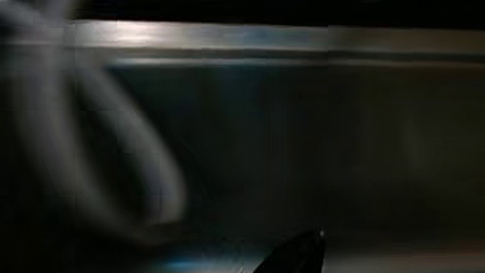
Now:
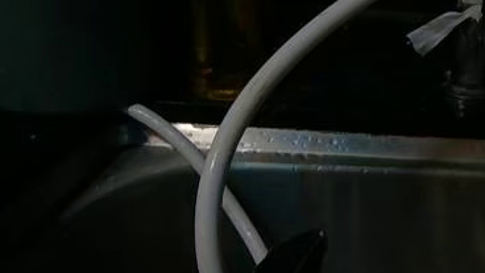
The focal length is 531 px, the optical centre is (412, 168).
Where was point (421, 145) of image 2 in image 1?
[326, 34]
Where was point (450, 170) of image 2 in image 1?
[357, 60]
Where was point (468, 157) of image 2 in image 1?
[377, 45]
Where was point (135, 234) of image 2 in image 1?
[7, 136]
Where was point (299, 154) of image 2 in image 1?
[193, 49]
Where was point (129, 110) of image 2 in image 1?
out of view
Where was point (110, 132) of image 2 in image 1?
out of view
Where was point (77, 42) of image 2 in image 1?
out of view
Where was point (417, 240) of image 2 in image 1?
[329, 138]
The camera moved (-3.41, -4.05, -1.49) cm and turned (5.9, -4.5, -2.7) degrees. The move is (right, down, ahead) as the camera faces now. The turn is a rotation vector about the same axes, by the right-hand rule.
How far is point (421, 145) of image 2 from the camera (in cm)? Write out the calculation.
Match in image 1: (326, 34)
Lens distortion: small
Without the rotation = (326, 34) rotated by (-5.9, 4.5, 2.7) degrees = (375, 89)
Disparity in y = 89 − 145 = -56 px
Pixels from centre = 89 − 168 = -79 px
Depth = (focal length × move down − pixels from centre × move ahead) ÷ disparity = (531 × (-4.05) − (-79) × (-1.49)) ÷ (-56) = (-2150.55 − 117.71) ÷ (-56) = -2268.26 ÷ (-56) = 40.5 cm
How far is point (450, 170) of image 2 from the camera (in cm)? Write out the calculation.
Match in image 1: (357, 60)
Lens distortion: small
Without the rotation = (357, 60) rotated by (-5.9, 4.5, 2.7) degrees = (403, 115)
Disparity in y = 115 − 170 = -55 px
Pixels from centre = 115 − 168 = -53 px
Depth = (focal length × move down − pixels from centre × move ahead) ÷ disparity = (531 × (-4.05) − (-53) × (-1.49)) ÷ (-55) = (-2150.55 − 78.97) ÷ (-55) = -2229.52 ÷ (-55) = 40.5 cm
